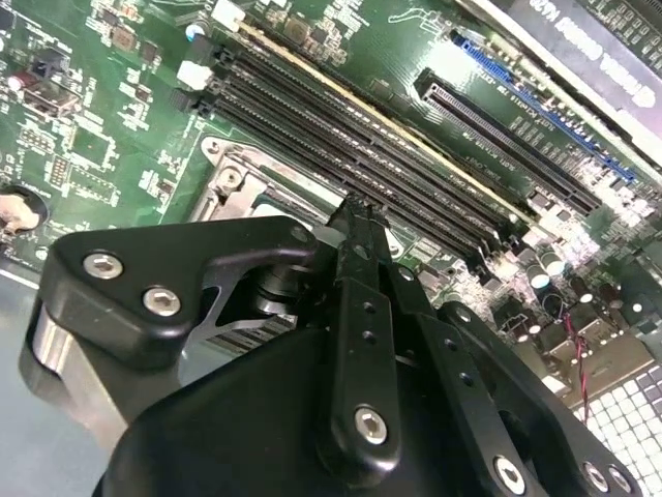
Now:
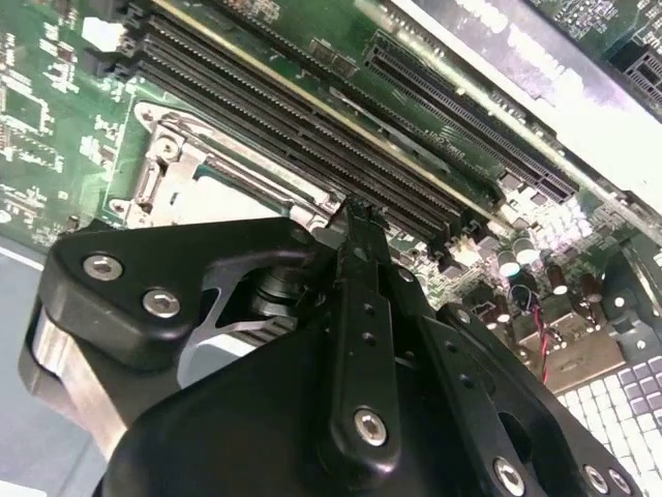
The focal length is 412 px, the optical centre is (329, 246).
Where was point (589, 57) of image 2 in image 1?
[659, 78]
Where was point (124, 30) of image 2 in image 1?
[211, 72]
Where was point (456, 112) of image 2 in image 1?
[500, 139]
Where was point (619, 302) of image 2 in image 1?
[637, 308]
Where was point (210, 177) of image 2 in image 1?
[268, 205]
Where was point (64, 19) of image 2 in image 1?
[148, 64]
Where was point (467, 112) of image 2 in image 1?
[509, 139]
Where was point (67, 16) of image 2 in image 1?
[152, 61]
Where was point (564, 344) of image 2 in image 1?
[590, 351]
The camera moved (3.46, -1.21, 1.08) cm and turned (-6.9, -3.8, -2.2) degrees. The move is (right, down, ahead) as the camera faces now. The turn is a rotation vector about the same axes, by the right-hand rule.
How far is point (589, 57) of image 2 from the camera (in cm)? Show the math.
Match in image 1: (659, 78)
Lens distortion: small
Without the rotation = (659, 78) rotated by (6.9, 3.8, 2.2) degrees = (737, 19)
Parallax in x = 737 - 589 = 148 px
Pixels from centre = 737 - 329 = 408 px
Depth = (focal length × move right - pixels from centre × move ahead) / parallax = (412 × 3.46 - 408 × 1.08) / 148 = (1425.52 - 440.64) / 148 = 984.88 / 148 = 6.7 cm
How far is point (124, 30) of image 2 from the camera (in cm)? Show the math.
Match in image 1: (211, 72)
Lens distortion: small
Without the rotation = (211, 72) rotated by (6.9, 3.8, 2.2) degrees = (242, 9)
Parallax in x = 242 - 124 = 118 px
Pixels from centre = 242 - 329 = -87 px
Depth = (focal length × move right - pixels from centre × move ahead) / parallax = (412 × 3.46 - (-87) × 1.08) / 118 = (1425.52 - (-93.96)) / 118 = 1519.48 / 118 = 12.9 cm
